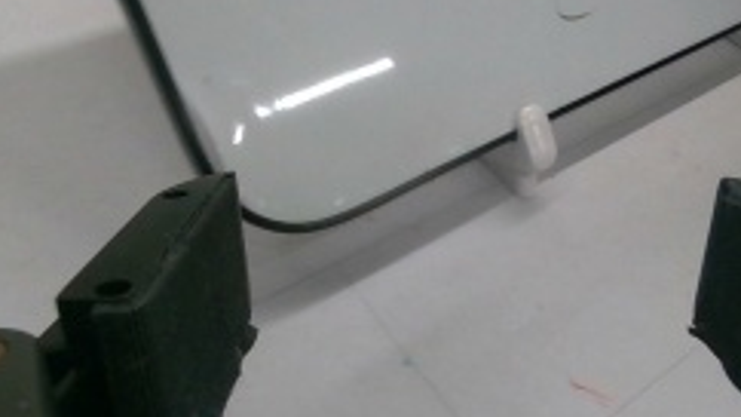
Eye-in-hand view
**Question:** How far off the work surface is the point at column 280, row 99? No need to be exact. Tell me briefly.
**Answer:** Its height is 55 millimetres.

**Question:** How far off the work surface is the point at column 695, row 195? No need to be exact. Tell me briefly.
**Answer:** It's 0 millimetres up.

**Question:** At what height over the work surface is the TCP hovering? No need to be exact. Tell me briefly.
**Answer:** I'd estimate 98 millimetres.

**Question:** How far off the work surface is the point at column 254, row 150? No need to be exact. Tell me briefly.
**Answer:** It's 47 millimetres up.

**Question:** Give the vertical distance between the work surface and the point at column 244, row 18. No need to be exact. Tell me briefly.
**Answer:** It's 72 millimetres up.

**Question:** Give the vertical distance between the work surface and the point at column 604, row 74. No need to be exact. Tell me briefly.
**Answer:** It's 32 millimetres up.

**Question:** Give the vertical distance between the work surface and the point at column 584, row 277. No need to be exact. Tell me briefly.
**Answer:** It's 0 millimetres up.

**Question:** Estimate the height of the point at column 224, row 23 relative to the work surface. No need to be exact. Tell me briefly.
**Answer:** Its height is 71 millimetres.

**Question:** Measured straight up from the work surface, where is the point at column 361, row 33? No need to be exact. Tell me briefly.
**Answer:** Its height is 62 millimetres.

